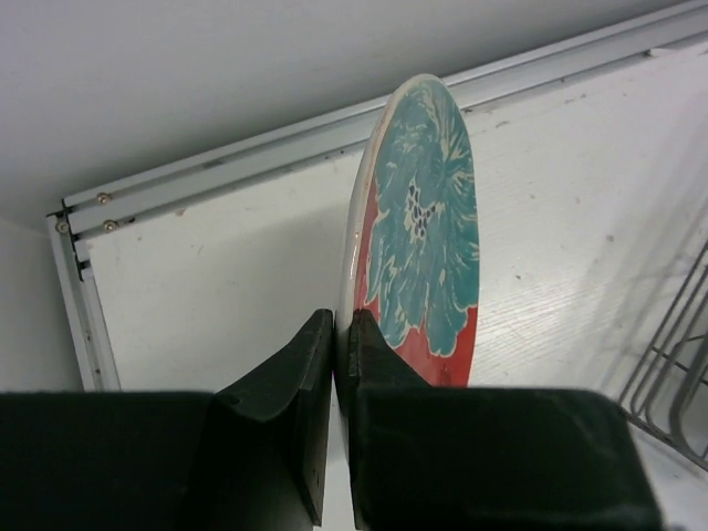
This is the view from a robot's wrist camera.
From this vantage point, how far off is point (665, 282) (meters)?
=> The camera is 0.398 m from point (665, 282).
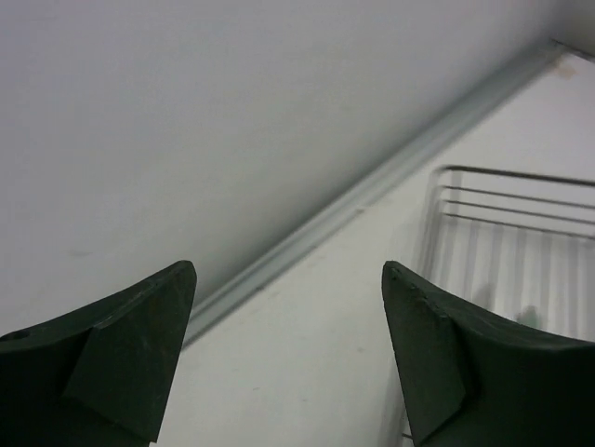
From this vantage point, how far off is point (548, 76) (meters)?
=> The camera is 0.634 m from point (548, 76).
